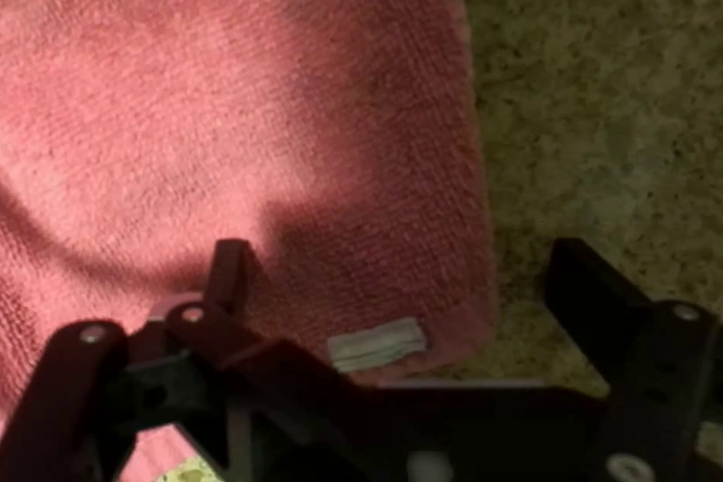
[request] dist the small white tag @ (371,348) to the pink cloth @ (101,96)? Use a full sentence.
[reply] The 3D distance between the small white tag @ (371,348) and the pink cloth @ (101,96) comes to 9.9cm.
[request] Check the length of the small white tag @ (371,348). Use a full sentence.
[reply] Measured along its longest side, the small white tag @ (371,348) is about 2.6cm.
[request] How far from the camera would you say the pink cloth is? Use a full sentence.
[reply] The pink cloth lies at roughly 15.0cm from the camera.
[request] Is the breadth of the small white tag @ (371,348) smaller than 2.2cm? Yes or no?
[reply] yes
